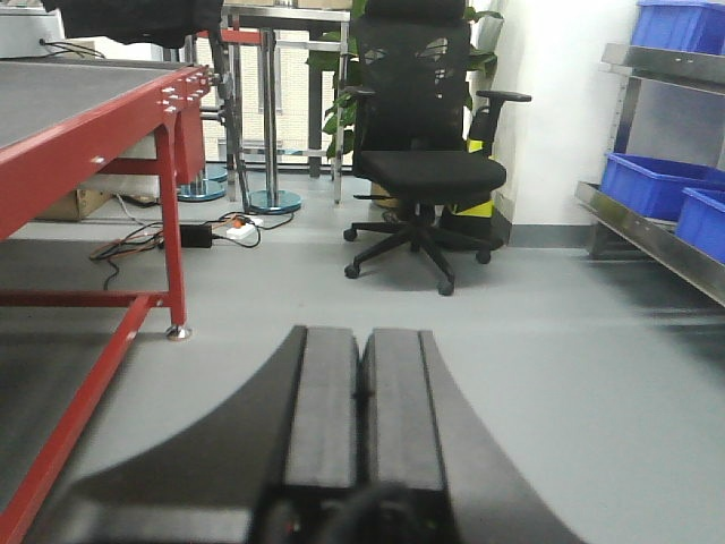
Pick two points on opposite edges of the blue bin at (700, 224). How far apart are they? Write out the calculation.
Real size: about 18.0 cm
Endpoints: (700, 189), (700, 249)
Size in the image = 249 - 189 = 60 px
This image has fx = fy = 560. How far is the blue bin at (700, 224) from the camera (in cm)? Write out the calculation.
Depth = focal length * real size / size in the image = 560 * 18.0 / 60 = 168.0 cm
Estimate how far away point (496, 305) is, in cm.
204.6
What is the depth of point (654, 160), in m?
2.217
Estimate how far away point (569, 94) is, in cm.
233.8
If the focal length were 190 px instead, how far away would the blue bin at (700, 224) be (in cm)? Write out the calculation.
Depth = focal length * real size / size in the image = 190 * 18.0 / 60 = 57.0 cm
